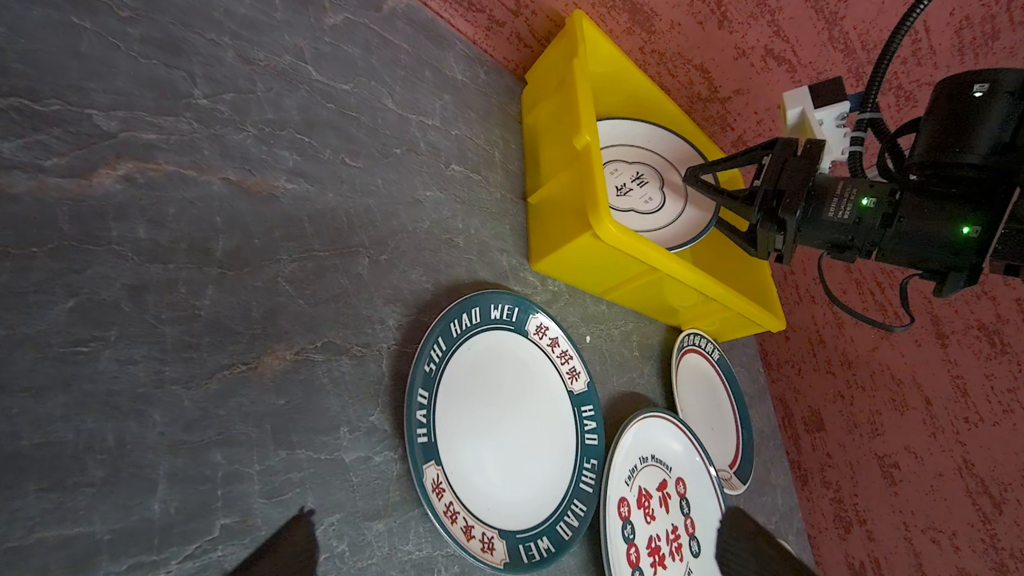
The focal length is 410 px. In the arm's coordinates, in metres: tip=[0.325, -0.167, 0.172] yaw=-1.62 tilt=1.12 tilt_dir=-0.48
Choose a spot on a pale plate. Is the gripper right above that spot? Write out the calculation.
Pale plate: pixel (504, 412)
Where the gripper would land: (306, 533)
Gap right in the picture: about 0.120 m
Gap up in the picture: about 0.074 m
Picture right, in the arm's axes = (cos(yaw), sin(yaw)) = (cos(-1.62), sin(-1.62)) = (-0.049, -0.999)
Picture up, in the arm's axes = (-sin(yaw), cos(yaw)) = (0.999, -0.049)
Move = gap right * picture right + gap up * picture up = 0.120 * (-0.049, -0.999) + 0.074 * (0.999, -0.049) = (0.068, -0.124) m
Goal = tip + move = (0.325, -0.167) + (0.068, -0.124) = (0.393, -0.291) m
Distance to move = sqrt(0.068^2 + (-0.124)^2) = 0.141 m
Lined up (within 0.02 m)? 0.141 >= 0.02, so no
